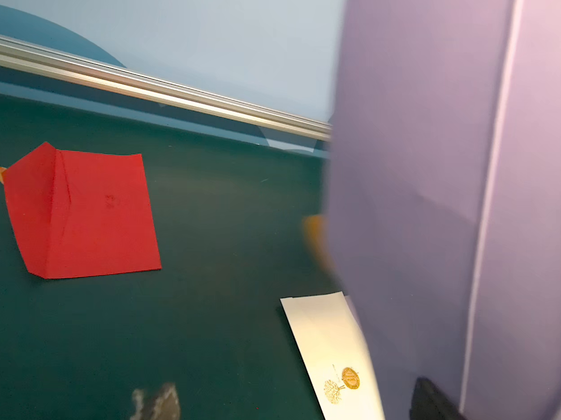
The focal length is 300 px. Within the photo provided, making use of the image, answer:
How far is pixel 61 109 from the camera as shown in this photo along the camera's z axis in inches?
19.61

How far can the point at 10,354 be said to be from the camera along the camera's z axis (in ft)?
0.855

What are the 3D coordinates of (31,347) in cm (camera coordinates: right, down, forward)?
(-21.5, 11.1, 26.9)

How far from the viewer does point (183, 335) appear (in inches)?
12.51

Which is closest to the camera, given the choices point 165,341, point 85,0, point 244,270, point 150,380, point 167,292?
point 150,380

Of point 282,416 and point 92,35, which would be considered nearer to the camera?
point 282,416

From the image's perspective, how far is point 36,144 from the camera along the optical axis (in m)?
0.431

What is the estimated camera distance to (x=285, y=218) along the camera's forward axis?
1.661ft

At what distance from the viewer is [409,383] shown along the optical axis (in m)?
0.102

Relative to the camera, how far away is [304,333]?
1.200 feet

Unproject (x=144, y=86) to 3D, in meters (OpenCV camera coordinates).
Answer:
(-0.219, -0.187, 0.506)

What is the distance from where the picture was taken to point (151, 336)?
0.307 meters

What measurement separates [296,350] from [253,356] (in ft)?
0.173

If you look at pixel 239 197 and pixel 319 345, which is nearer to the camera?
pixel 319 345

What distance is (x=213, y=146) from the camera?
57.9 cm

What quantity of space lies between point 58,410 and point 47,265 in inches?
5.40

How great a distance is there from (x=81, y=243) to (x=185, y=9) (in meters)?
0.372

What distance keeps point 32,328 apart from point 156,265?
119mm

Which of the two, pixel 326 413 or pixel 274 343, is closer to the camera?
pixel 326 413

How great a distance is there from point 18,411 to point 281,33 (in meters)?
0.588

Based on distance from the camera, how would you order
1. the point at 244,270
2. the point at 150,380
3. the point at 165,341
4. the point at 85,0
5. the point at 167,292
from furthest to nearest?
the point at 85,0
the point at 244,270
the point at 167,292
the point at 165,341
the point at 150,380

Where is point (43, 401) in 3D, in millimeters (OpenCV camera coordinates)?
(-189, 143, 246)

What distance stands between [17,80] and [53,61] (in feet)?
0.258
